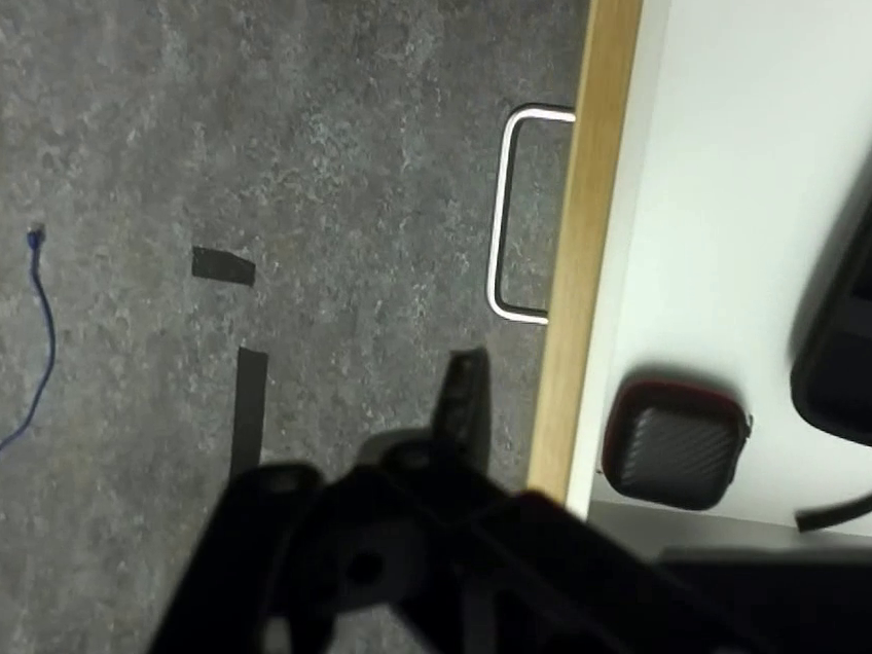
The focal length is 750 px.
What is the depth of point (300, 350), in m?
1.215
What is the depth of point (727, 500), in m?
0.453
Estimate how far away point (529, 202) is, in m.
1.125
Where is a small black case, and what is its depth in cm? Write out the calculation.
Pixel: (676, 443)
Endpoints: (661, 504), (688, 383)
Size in the image = √((688 - 661)² + (504 - 383)²) = 124 px
Real size ≈ 7.3 cm
Depth = focal length · real size / size in the image = 750 · 7.3 / 124 = 44.2 cm
